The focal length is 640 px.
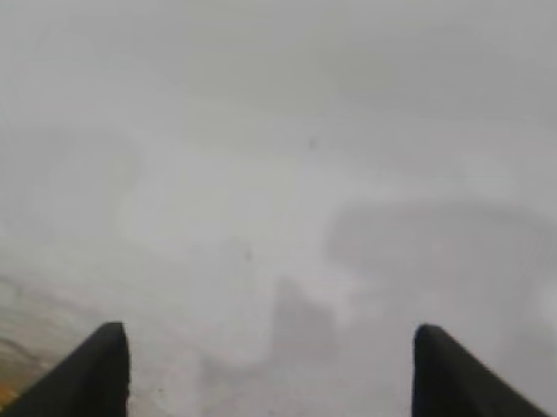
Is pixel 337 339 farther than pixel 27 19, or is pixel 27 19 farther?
pixel 27 19

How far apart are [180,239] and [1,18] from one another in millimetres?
139

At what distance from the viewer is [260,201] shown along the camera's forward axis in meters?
0.249

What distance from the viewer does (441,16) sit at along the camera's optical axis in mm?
242

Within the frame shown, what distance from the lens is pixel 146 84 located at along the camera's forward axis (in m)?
0.270

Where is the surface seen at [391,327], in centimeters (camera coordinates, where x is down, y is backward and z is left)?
(4.2, -22.8, -4.0)

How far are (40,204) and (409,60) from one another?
0.532 feet

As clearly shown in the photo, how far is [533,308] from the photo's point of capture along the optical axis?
218 mm

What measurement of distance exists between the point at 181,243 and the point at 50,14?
124mm

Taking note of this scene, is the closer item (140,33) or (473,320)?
(473,320)

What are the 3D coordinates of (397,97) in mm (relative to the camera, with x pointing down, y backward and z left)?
(-42, -242, -45)

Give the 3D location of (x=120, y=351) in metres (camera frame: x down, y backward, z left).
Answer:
(0.025, -0.112, 0.027)

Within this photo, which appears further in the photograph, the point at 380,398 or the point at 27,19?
the point at 27,19

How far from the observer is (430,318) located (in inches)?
8.88

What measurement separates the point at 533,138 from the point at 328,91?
76 mm

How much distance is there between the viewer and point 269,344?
0.239 metres

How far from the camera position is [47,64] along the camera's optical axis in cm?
28.5

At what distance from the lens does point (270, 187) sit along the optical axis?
24.9cm

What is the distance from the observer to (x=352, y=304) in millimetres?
233

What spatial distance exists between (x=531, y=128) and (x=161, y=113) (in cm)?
14.3

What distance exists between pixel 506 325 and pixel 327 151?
0.289ft
